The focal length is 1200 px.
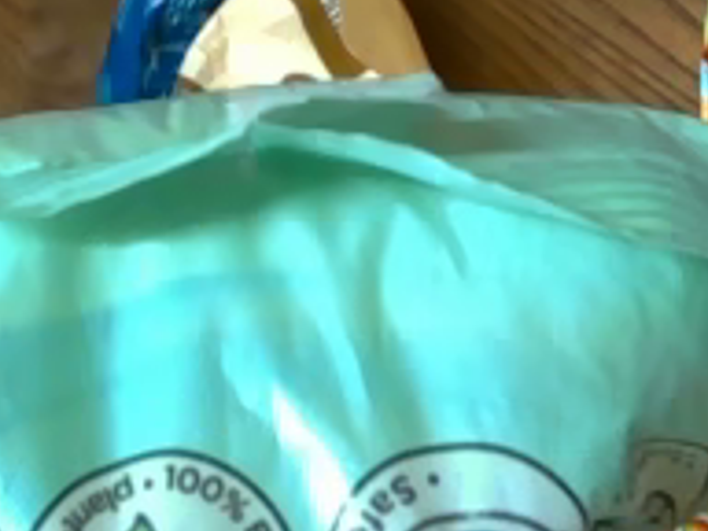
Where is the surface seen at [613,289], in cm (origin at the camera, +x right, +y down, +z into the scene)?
(1.6, 0.1, 7.6)

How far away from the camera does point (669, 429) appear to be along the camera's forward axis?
76mm

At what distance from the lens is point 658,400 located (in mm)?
75

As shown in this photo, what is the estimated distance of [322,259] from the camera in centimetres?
7.4

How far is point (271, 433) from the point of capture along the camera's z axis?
0.229 feet

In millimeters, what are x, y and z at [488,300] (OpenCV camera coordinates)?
(8, 2, 74)

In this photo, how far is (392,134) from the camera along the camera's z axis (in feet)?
0.264

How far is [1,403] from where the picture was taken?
0.070m

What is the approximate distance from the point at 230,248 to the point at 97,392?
12 mm

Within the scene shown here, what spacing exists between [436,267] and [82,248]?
0.072ft

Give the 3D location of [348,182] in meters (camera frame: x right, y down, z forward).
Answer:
(0.000, -0.006, 0.078)

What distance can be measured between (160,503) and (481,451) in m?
0.019

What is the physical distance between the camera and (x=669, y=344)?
2.99 inches

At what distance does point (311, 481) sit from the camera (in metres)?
0.069

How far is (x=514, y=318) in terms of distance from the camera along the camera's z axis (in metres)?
0.074

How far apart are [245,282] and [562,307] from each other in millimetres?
20

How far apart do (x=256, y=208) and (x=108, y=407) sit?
0.052 feet
